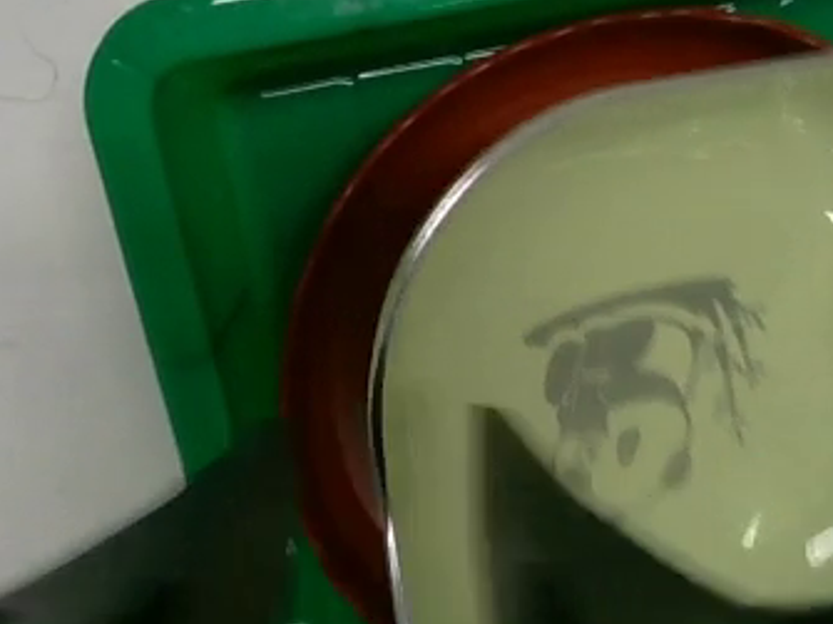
> To look directly at the green bin near (177, 125), should a person sharing the camera's viewpoint turn right or left?
left
> If this photo were flipped horizontally, which side would the green bin near (177, 125) be on, right or left?
right
